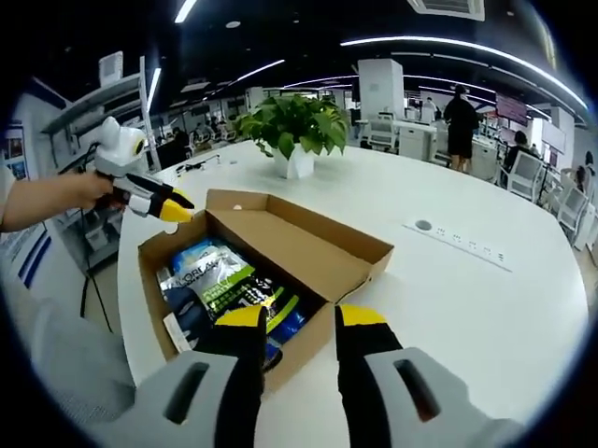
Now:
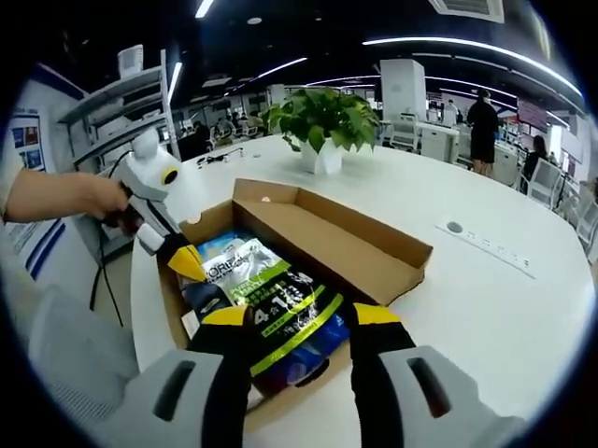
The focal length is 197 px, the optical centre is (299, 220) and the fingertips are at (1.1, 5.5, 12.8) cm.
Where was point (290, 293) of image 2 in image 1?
[253, 295]
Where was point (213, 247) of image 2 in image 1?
[191, 255]
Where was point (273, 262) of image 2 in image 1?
[240, 267]
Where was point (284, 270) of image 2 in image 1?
[248, 274]
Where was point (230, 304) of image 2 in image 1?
[203, 306]
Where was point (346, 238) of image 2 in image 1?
[311, 241]
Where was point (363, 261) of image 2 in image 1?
[321, 263]
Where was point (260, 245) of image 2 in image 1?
[229, 252]
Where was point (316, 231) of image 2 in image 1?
[281, 236]
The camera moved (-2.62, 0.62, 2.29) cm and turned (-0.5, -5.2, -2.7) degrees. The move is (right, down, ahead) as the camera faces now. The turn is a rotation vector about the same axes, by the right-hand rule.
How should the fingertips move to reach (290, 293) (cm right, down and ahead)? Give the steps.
In image 1: (253, 295)
Lens distortion: too large to triangulate
Estimated depth ≈ 18.0 cm
Right of the camera ≈ -0.9 cm
Down from the camera ≈ 7.0 cm
From the fingertips = (right, down, depth) - fingertips = (-0.9, 7.0, 18.0) - (1.1, 5.5, 12.8) = (-2.0, 1.5, 5.2) cm
Would the fingertips close on that exact spot? no
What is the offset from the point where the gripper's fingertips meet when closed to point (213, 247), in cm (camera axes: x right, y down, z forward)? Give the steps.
In image 1: (191, 255)
Lens distortion: too large to triangulate
Estimated depth ≈ 31.3 cm
Right of the camera ≈ -14.7 cm
Down from the camera ≈ 4.6 cm
From the fingertips = (right, down, depth) - fingertips = (-14.7, 4.6, 31.3) - (1.1, 5.5, 12.8) = (-15.8, -0.9, 18.5) cm
Would the fingertips close on that exact spot? no
